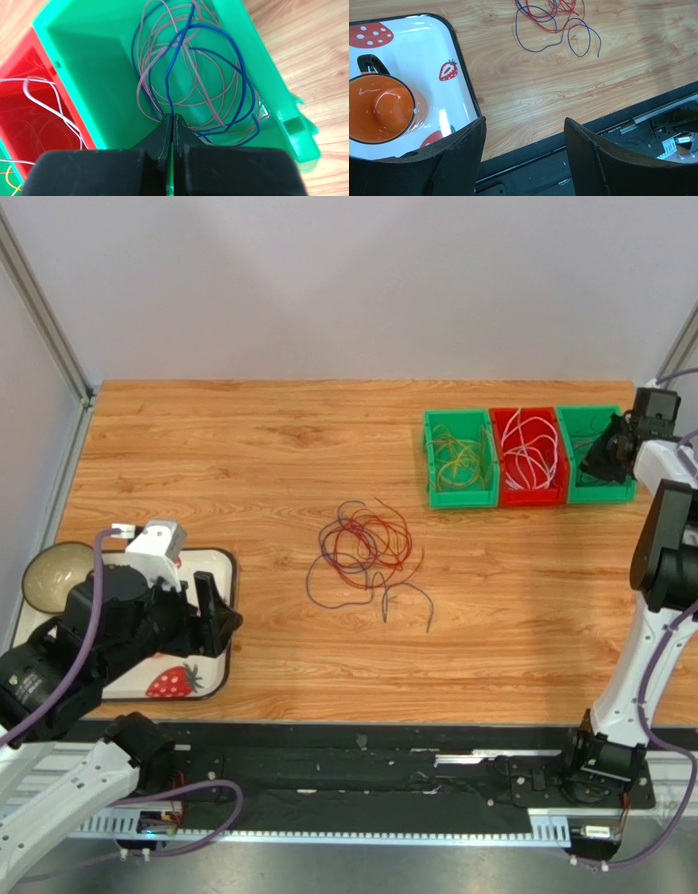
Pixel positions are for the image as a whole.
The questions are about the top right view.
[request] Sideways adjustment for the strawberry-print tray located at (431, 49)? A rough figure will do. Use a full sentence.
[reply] For the fingers to line up with the strawberry-print tray located at (431, 49), the hand should shift 174 millimetres left.
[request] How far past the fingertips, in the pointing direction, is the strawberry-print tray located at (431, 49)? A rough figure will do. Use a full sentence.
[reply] Ignoring sideways offset, the strawberry-print tray located at (431, 49) is ahead of the fingertips along the approach axis by 194 millimetres.
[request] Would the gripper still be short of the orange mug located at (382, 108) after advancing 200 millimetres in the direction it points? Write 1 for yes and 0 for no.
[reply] 0
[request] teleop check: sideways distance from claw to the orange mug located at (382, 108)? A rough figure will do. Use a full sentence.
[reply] The off-center distance of the orange mug located at (382, 108) from the gripper centerline is 234 millimetres left.
